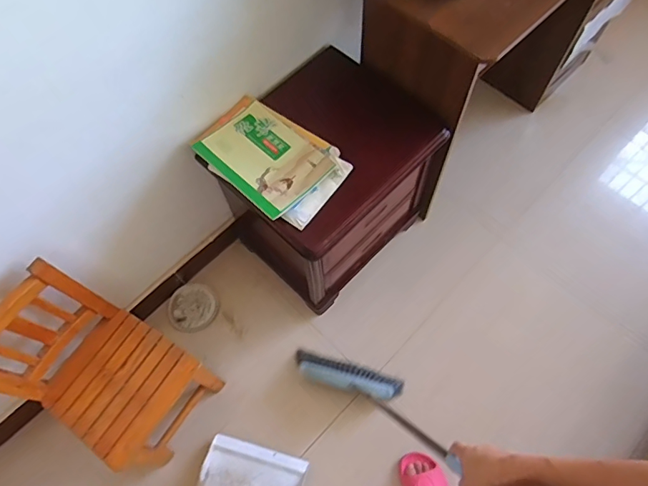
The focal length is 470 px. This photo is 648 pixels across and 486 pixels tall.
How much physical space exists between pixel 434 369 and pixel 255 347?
740 mm

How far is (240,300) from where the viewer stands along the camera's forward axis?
4.555ft

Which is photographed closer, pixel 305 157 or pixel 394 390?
pixel 305 157

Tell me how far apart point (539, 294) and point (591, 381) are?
1.078 feet

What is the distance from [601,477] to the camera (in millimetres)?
417

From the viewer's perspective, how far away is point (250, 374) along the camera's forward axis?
4.375 feet

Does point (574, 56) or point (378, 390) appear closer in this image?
point (378, 390)

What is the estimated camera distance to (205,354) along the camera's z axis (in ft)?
4.39

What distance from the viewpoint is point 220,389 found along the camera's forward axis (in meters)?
1.27

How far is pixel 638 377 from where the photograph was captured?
1.39 metres

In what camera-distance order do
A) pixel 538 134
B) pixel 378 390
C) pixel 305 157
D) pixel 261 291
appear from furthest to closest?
pixel 538 134, pixel 261 291, pixel 378 390, pixel 305 157

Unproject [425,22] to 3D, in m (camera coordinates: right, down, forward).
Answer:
(0.187, -0.405, 0.859)

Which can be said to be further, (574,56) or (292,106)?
(574,56)

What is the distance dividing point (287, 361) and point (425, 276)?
1.902 ft

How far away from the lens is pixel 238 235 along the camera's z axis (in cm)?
138.2

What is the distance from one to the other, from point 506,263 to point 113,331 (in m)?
1.15

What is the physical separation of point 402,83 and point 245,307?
757mm

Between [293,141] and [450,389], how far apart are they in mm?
1172

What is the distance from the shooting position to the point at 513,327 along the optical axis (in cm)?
157.3

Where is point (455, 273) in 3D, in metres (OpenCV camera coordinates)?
(0.446, 0.103, 1.579)

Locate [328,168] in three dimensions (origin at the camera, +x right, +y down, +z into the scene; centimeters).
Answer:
(1.0, -15.9, 99.4)

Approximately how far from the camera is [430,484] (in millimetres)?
1128

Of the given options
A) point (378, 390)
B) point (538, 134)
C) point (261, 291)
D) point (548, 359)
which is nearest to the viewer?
point (378, 390)
